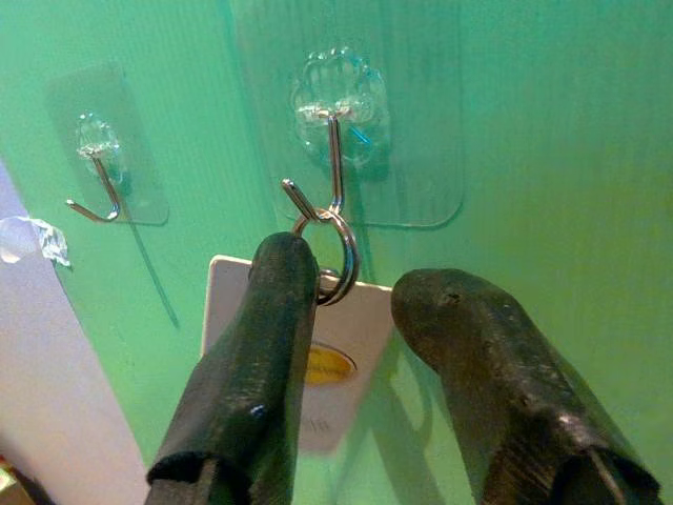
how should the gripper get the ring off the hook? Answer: pinch the ring, lift it over the hook tip
depth check: the white card tag near [339, 363] beyond the surface at [97, 337]? Answer: No
Does the surface at [113, 129] or the surface at [283, 57] sit farther from the camera? Answer: surface at [113, 129]
What is the depth value of the surface at [203, 136]? Answer in cm. Answer: 13.2
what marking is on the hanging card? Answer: a yellow oval logo
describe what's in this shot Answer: Two dark gripper fingers are in front of a pale card hanging by a metal ring from a clear adhesive hook on a green surface, with another empty hook to the left.
